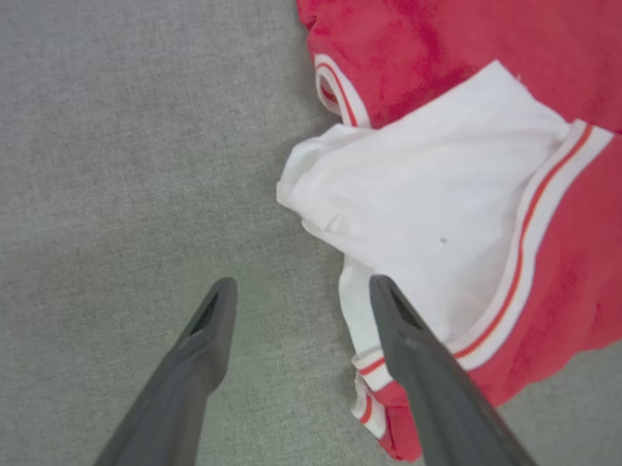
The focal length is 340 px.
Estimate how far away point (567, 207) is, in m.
0.17
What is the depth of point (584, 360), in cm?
17.8
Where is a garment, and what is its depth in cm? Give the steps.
Location: (549, 230)
Edges: (473, 77), (583, 349)
Apparent size = sqrt((583 - 473)**2 + (349 - 77)**2) = 293 px
Physical size ~ 15.6 cm
Depth = focal length * physical size / apparent size = 340 * 15.6 / 293 = 18.1 cm
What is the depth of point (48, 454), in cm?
18.0
